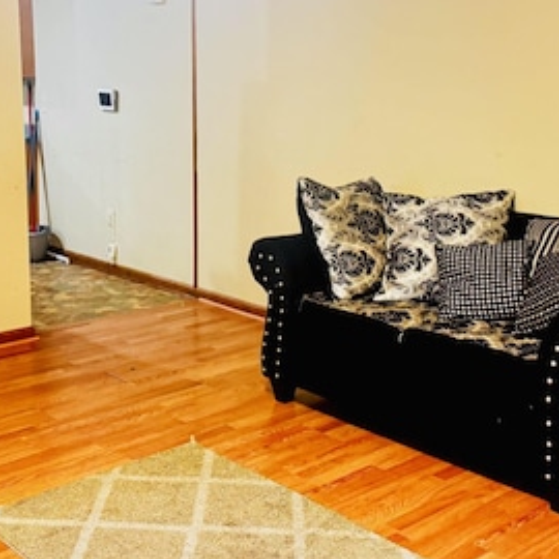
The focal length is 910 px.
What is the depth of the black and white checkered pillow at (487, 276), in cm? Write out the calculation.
Endpoints: (437, 282), (526, 282)
True size ≈ 32.2 cm
Size in pixels = 526 − 437 = 89 px
Distance = focal length × true size ÷ size in pixels = 910 × 32.2 ÷ 89 = 329.2 cm
